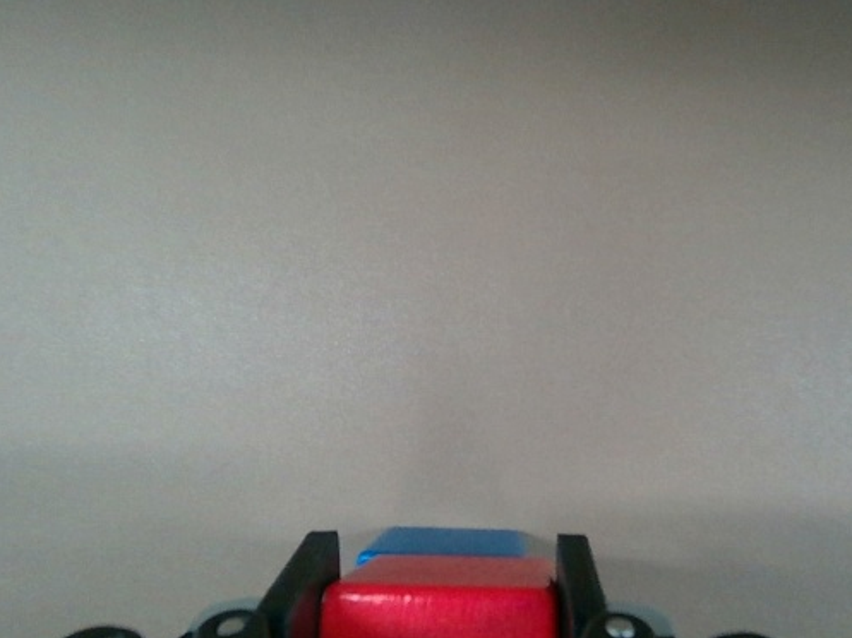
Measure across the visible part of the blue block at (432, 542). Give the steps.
Real size ≈ 5.4 cm
Edge pixels: (368, 545), (526, 538)
Size in pixels = sqrt((526 - 368)^2 + (545 - 538)^2) = 158 px
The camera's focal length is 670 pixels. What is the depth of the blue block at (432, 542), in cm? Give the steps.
Distance = focal length * real size / size in pixels = 670 * 5.4 / 158 = 22.9 cm
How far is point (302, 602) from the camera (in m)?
0.129
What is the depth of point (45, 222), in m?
0.258
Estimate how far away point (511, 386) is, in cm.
24.4
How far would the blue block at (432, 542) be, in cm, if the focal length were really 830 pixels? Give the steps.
Distance = focal length * real size / size in pixels = 830 * 5.4 / 158 = 28.4 cm
